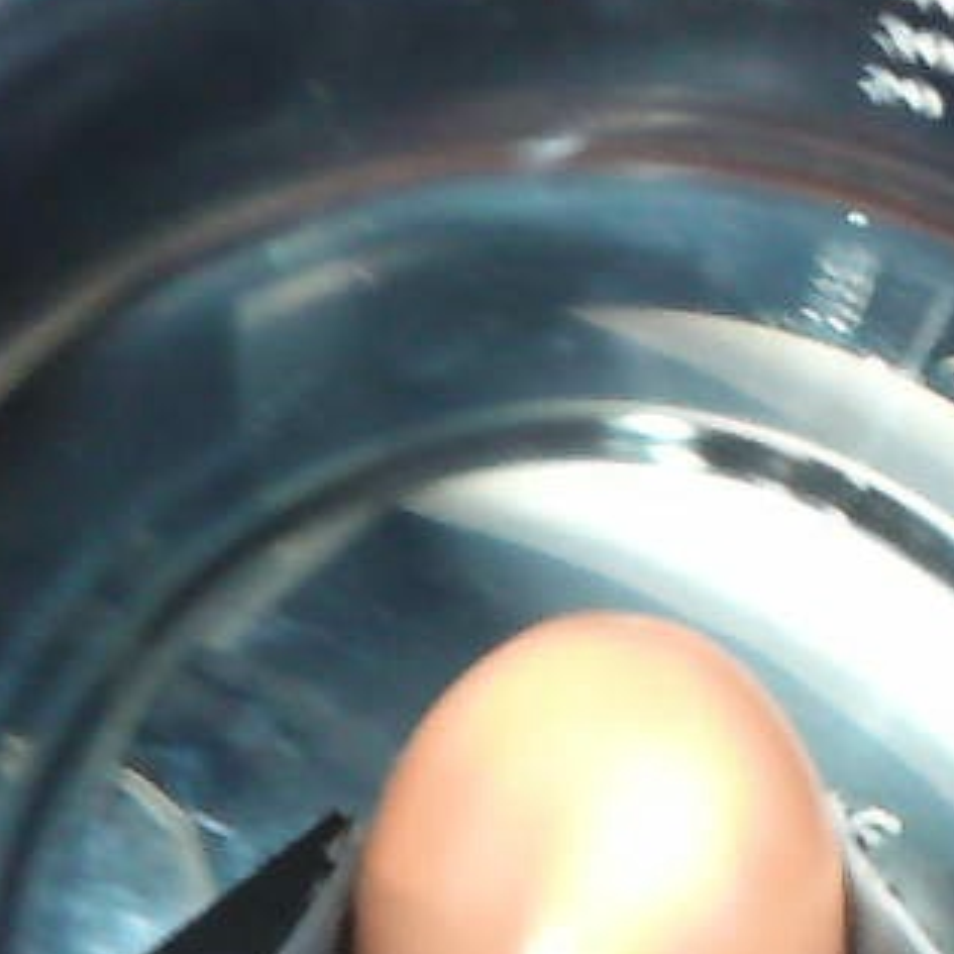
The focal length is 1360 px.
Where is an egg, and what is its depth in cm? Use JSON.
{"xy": [601, 891], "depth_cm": 10.1}
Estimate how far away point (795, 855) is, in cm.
11.0
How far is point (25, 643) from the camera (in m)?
0.16
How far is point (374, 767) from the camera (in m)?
0.17
